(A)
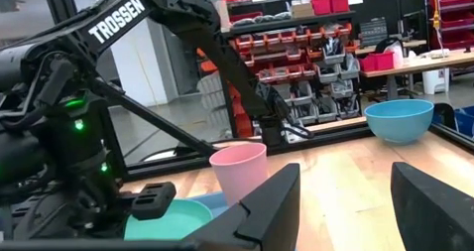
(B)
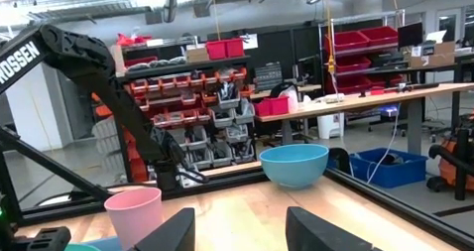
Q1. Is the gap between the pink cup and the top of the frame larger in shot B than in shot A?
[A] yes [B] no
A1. [A] yes

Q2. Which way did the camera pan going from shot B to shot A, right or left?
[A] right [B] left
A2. [B] left

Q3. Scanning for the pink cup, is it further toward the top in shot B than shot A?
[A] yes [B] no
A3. [B] no

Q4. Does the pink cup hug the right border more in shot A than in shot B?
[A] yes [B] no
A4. [A] yes

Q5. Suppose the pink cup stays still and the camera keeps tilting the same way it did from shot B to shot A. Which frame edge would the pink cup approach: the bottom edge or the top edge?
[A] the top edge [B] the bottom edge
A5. [A] the top edge

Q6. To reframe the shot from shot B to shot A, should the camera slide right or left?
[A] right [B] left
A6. [B] left

